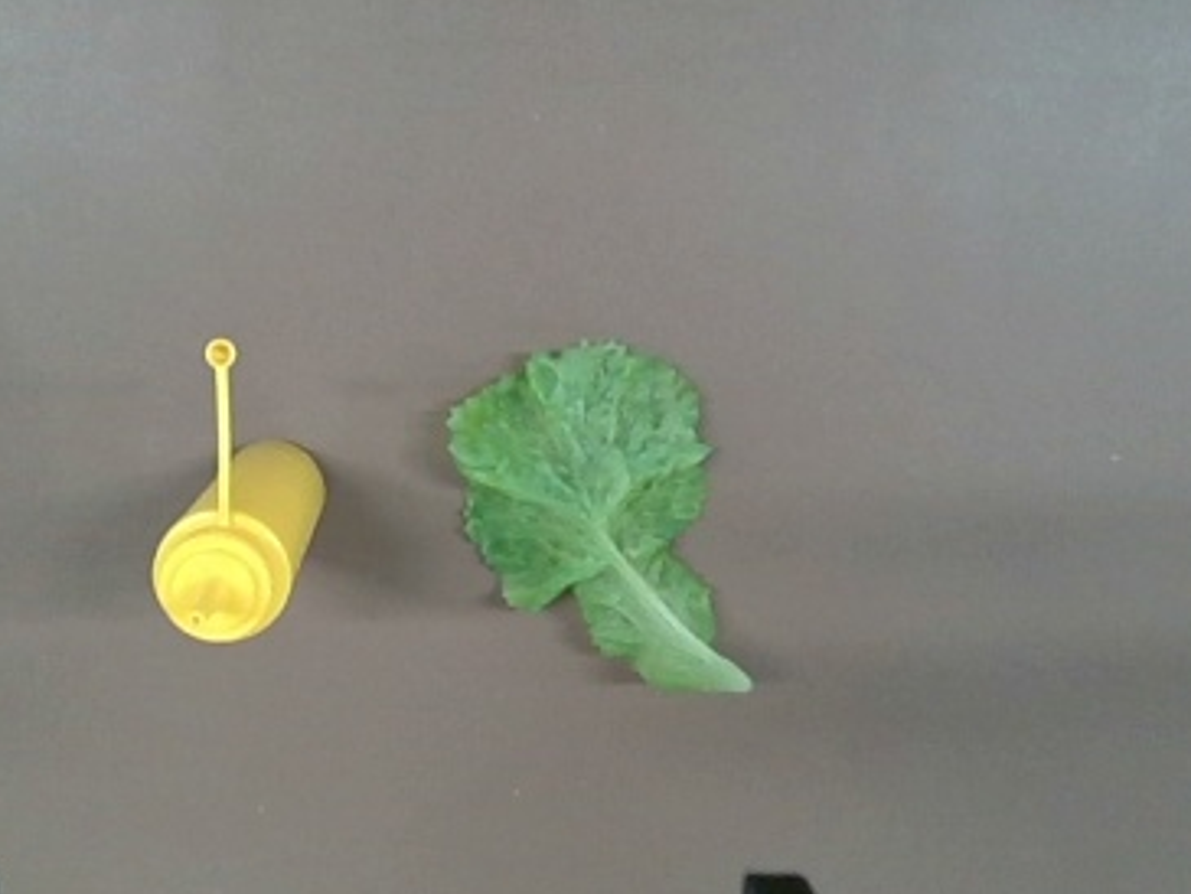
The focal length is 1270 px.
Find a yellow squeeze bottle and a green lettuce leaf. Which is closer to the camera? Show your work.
Yellow squeeze bottle: pixel (230, 559), depth ≈ 42.0 cm
Green lettuce leaf: pixel (575, 451), depth ≈ 55.1 cm
Compare the depths: 42.0 < 55.1
Answer: yellow squeeze bottle
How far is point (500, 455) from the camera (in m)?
0.55
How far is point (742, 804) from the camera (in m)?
0.60
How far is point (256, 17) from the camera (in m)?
0.54
